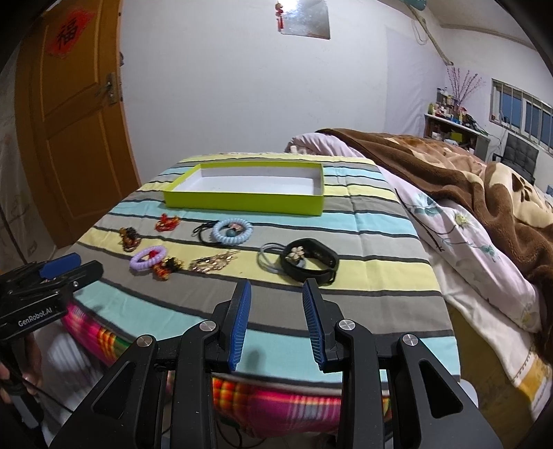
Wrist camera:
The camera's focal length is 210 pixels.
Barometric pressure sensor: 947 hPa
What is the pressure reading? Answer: The pressure reading is 947 hPa.
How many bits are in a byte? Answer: Eight bits
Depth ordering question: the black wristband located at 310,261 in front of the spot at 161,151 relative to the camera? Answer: Yes
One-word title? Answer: Trinkets
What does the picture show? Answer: A room with a striped surface holding a yellow-green and white tray and several small bands and trinkets, with dark gripper parts in the foreground.
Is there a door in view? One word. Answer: Yes
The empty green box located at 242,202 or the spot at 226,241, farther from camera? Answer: empty green box located at 242,202
